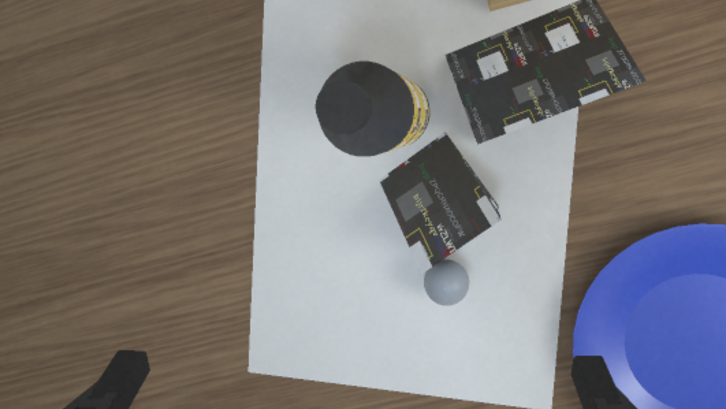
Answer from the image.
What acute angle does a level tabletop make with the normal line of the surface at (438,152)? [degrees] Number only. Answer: 47
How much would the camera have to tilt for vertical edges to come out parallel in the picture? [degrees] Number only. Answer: 75
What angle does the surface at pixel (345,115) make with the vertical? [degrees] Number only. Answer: 90
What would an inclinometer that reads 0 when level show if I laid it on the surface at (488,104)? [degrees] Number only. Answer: 36
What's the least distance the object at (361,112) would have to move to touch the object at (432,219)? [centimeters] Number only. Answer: 0.9
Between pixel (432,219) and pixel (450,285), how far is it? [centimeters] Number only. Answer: 6.0
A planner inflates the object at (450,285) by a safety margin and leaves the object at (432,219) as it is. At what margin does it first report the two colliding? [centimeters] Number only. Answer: 0.7
